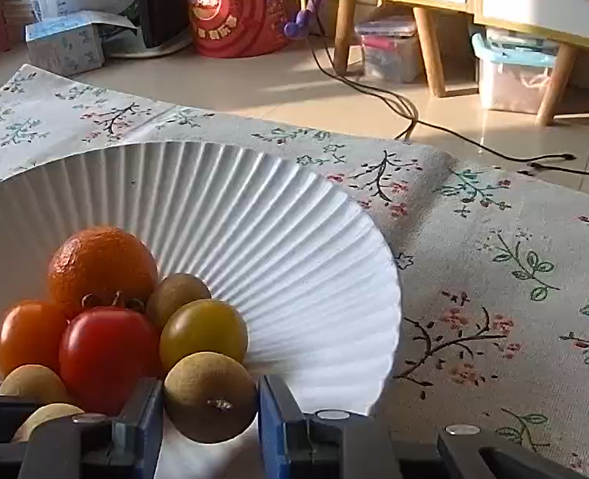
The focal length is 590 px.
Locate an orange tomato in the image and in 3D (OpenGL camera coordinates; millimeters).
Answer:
(32, 339), at (-71, -28, -151)

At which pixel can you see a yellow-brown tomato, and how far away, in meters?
(204,333), 0.143 meters

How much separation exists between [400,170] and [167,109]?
14.2 cm

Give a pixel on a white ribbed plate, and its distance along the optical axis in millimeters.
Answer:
[295, 239], 180 millimeters

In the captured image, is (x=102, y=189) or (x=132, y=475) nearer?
(x=132, y=475)

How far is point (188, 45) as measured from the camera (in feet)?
3.620

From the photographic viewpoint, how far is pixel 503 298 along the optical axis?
0.186 metres

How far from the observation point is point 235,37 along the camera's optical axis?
3.345ft

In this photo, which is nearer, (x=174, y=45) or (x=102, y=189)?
(x=102, y=189)

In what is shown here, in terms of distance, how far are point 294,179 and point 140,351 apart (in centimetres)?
7.7

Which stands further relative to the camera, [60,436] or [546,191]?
[546,191]

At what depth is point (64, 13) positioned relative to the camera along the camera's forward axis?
3.638 ft

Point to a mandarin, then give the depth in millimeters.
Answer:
(101, 266), 160 millimeters

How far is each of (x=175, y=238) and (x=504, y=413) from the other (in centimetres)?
11.7

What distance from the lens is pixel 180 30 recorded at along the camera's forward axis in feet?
3.557

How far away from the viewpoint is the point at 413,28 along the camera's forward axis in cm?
85.3

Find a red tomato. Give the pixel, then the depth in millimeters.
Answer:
(110,357), 142 millimeters

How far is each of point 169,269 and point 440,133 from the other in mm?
691

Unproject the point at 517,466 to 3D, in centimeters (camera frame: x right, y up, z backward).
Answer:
(3.3, -3.2, -7.7)

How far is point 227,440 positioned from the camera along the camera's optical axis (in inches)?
4.59

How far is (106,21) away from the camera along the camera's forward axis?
107.1cm

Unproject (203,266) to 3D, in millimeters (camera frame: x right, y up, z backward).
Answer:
(-29, -9, -189)
